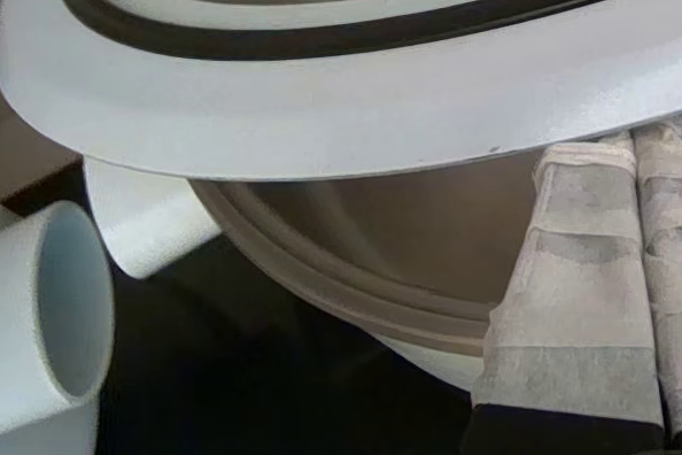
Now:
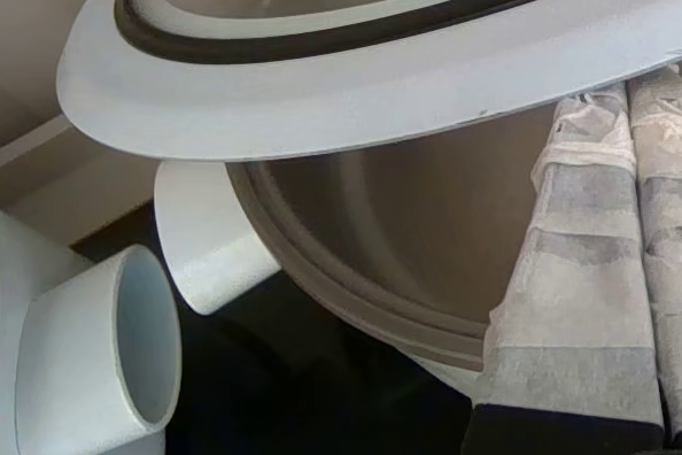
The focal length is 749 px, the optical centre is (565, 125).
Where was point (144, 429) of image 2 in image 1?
[66, 402]
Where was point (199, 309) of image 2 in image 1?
[131, 273]
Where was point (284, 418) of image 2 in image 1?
[228, 389]
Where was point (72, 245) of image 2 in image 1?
[2, 200]
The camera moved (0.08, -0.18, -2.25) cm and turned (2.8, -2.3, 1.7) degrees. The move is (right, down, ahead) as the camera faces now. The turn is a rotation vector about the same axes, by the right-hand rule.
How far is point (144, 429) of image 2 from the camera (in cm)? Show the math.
In image 1: (66, 402)
Lens distortion: too large to triangulate
Depth ≈ 26.2 cm
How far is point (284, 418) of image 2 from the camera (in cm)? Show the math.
In image 1: (228, 389)
Lens distortion: small
Without the rotation = (228, 389) rotated by (-2.8, 2.3, -1.7) degrees = (266, 436)
Disparity in x = 266 - 284 = -18 px
Pixels from centre = 266 - 565 = -299 px
Depth = (focal length · move right - pixels from centre · move ahead) / disparity = (749 · 0.08 - (-299) · (-2.25)) / (-18) = (59.92 - 672.75) / (-18) = -612.83 / (-18) = 34.0 cm
